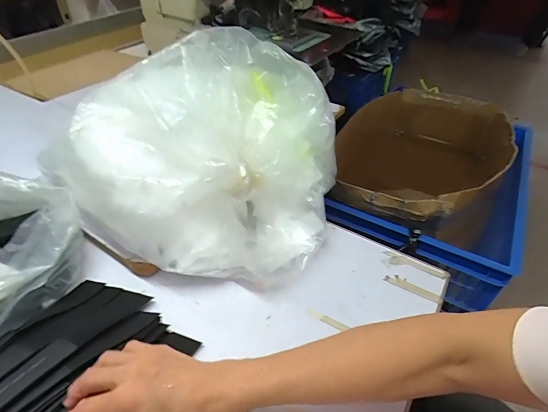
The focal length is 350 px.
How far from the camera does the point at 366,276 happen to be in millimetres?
498

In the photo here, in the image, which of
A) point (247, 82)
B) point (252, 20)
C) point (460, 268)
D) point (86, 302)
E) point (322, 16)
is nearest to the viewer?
point (86, 302)

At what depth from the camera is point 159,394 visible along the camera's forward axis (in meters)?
0.296

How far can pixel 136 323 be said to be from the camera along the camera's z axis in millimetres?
429

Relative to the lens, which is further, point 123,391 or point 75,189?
point 75,189

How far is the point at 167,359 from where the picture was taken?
0.331 meters

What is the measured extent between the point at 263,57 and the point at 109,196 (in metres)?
0.297

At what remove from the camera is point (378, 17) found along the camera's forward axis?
1464mm

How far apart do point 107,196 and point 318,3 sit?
138.1 cm

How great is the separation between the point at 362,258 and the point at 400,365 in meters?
0.238

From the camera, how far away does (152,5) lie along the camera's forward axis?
112.5 centimetres

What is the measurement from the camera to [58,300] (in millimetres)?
462

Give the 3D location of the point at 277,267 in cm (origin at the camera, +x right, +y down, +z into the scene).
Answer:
(0.5, 8.5, 48.5)

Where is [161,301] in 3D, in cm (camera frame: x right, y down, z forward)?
(-14.9, 12.6, 46.5)

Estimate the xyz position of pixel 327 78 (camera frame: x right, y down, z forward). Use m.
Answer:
(0.166, -0.398, 1.099)

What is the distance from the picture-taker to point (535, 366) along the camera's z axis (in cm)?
23.0

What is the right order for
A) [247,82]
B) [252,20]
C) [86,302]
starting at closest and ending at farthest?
1. [86,302]
2. [247,82]
3. [252,20]

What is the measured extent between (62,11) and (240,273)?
2348 millimetres

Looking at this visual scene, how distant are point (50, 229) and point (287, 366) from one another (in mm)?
342

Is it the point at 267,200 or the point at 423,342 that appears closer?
the point at 423,342

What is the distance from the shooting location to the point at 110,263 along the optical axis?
512 mm

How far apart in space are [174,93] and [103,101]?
0.099 m

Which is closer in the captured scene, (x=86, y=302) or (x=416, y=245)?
(x=86, y=302)
